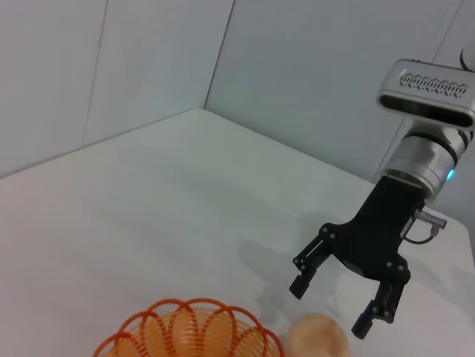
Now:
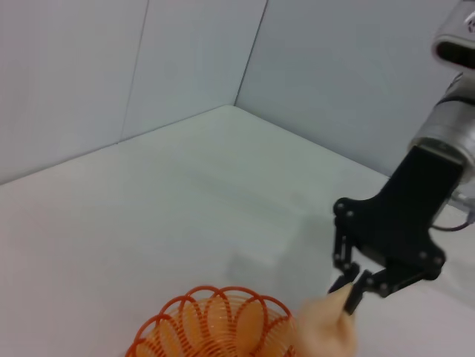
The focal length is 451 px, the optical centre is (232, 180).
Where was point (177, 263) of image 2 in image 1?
[142, 275]
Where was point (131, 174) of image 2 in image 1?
[94, 182]
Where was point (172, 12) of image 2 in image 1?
[134, 12]
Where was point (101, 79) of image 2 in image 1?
[58, 82]
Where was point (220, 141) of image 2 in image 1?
[189, 146]
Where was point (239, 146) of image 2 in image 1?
[208, 150]
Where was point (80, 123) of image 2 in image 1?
[37, 129]
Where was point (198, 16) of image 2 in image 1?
[162, 17]
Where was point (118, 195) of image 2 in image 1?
[79, 205]
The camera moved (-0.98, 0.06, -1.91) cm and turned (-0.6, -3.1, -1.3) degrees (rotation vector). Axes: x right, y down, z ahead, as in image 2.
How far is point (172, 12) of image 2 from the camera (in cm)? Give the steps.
In image 1: (134, 12)
Lens distortion: small
Without the rotation = (134, 12) rotated by (0.6, 3.1, 1.3) degrees = (163, 6)
Parallax in x = 163 − 172 = -9 px, too small to triangulate
Depth ≈ 65.6 cm
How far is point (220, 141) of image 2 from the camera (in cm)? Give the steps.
In image 1: (189, 146)
Lens distortion: small
Without the rotation = (189, 146) rotated by (0.6, 3.1, 1.3) degrees = (214, 141)
Parallax in x = 214 − 220 = -6 px, too small to triangulate
Depth ≈ 82.9 cm
